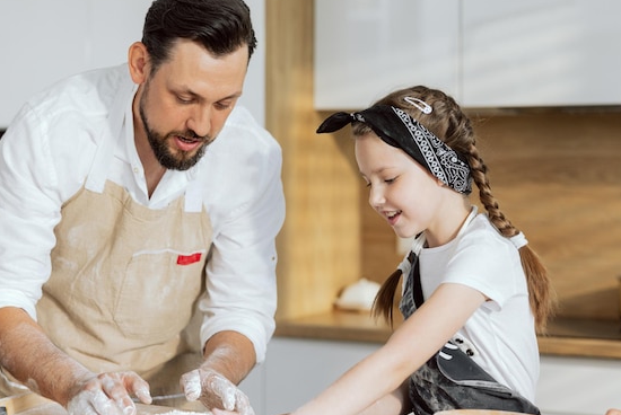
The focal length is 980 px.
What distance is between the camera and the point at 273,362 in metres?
2.77

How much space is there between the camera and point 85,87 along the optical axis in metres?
1.74

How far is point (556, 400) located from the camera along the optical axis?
97.7 inches

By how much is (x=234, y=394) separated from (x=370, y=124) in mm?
436

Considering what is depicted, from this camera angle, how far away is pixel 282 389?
2.76 metres

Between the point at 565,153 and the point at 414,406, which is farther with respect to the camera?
the point at 565,153

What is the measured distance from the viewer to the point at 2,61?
120 inches

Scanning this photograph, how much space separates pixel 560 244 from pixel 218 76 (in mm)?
1769

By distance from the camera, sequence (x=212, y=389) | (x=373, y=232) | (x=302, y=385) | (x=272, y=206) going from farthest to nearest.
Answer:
(x=373, y=232) > (x=302, y=385) > (x=272, y=206) > (x=212, y=389)

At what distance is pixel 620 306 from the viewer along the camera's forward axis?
113 inches

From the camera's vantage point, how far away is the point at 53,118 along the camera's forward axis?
167 centimetres

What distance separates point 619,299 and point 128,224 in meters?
1.76

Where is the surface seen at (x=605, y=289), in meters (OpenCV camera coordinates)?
(0.89, 0.25, 2.97)

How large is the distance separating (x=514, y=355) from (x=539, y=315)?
0.09 metres

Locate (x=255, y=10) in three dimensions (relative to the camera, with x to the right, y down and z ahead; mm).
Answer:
(-157, -565, 2799)

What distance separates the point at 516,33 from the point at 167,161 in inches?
54.0

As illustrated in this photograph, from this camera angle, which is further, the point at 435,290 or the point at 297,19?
the point at 297,19

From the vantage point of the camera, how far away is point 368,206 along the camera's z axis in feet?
10.8

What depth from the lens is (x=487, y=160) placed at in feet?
10.1

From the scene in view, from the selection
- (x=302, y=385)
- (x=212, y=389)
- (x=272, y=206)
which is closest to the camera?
(x=212, y=389)

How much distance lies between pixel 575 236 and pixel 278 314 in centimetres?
95

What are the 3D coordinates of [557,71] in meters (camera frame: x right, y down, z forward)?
(0.67, -0.37, 2.65)

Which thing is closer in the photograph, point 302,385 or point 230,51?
point 230,51
